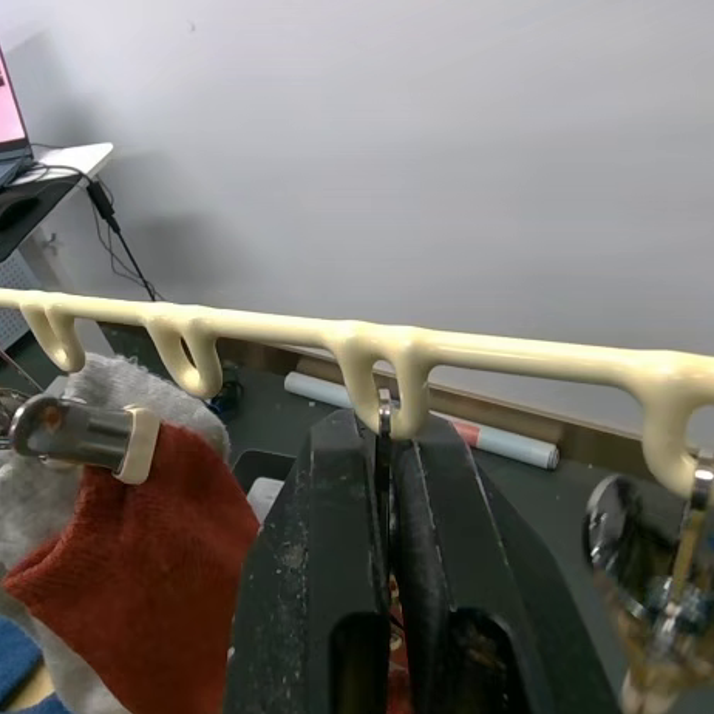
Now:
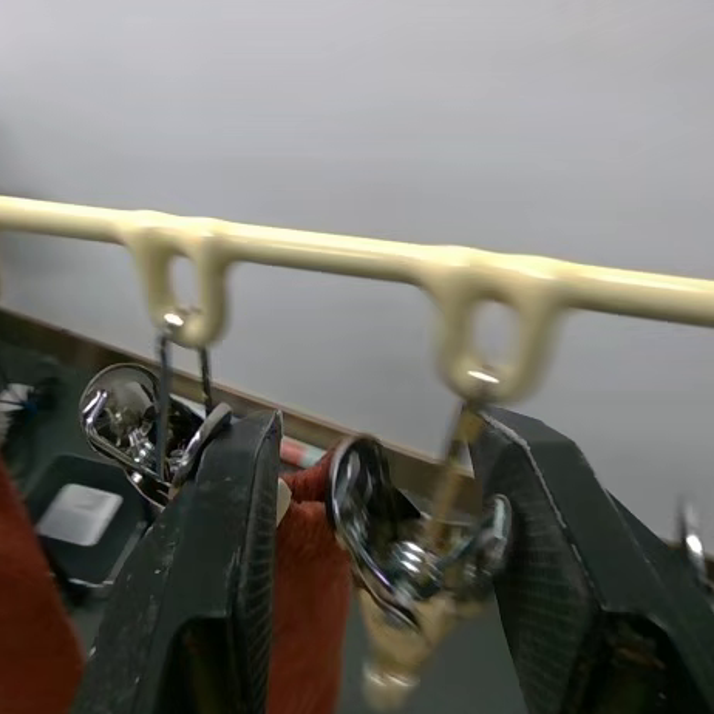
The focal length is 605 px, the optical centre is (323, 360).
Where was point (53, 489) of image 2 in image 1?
[246, 483]
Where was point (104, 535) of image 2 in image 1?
hidden
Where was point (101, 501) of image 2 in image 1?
hidden
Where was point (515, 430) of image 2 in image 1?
on the gripper
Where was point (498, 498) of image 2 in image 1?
on the gripper
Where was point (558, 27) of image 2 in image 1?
out of view
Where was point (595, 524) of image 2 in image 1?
on the gripper
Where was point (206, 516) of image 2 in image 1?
on the gripper
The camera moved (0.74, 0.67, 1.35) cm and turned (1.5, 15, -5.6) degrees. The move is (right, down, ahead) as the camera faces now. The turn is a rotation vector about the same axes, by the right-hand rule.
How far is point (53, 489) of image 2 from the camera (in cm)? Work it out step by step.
In image 1: (246, 483)
Lens distortion: small
With the camera's turn undone = (246, 483) rotated by (-1.5, -15, 5.6) degrees = (61, 493)
Parallax in x = 61 - 53 = 8 px, too small to triangulate
Depth by eye ≈ 95.1 cm
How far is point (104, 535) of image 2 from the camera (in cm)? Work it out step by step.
In image 1: hidden, so can't triangulate
Depth by eye ≈ 90.9 cm
